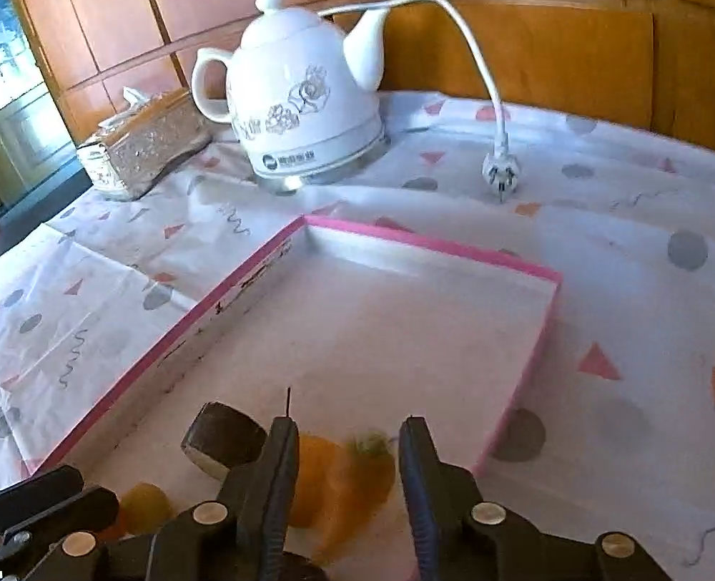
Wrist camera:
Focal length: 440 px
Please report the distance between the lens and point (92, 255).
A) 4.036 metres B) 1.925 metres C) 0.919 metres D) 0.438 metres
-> D
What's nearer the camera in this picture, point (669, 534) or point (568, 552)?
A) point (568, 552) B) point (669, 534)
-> A
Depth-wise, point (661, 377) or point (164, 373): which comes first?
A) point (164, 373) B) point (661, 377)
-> B
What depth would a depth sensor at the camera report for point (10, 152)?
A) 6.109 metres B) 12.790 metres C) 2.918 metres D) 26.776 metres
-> C
